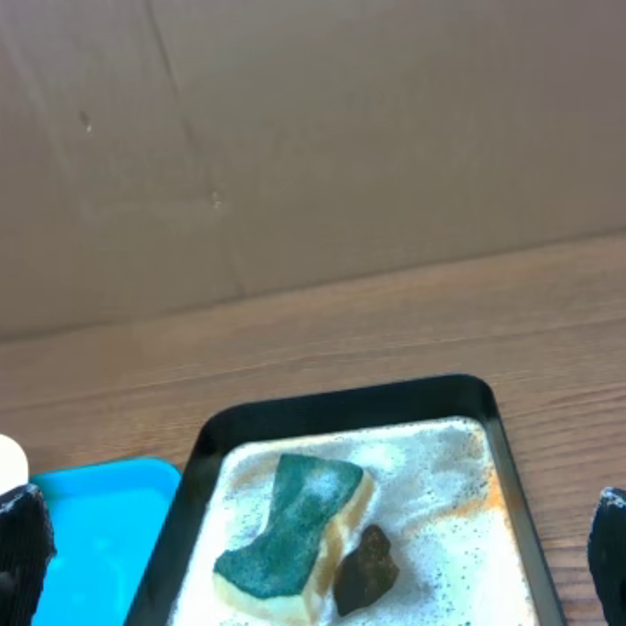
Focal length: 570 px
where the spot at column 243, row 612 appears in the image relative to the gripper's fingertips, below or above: below
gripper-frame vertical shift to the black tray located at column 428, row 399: 13.2 cm down
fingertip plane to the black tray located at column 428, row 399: 23.7 cm
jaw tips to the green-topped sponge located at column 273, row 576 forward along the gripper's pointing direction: 11.6 cm
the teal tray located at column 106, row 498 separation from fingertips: 33.9 cm
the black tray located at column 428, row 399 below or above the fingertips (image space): above
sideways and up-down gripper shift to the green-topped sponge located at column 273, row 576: 2.1 cm to the left and 15.1 cm down
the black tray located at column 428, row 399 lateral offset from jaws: 7.1 cm to the right
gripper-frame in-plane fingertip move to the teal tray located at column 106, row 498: 14.6 cm to the left and 20.7 cm down
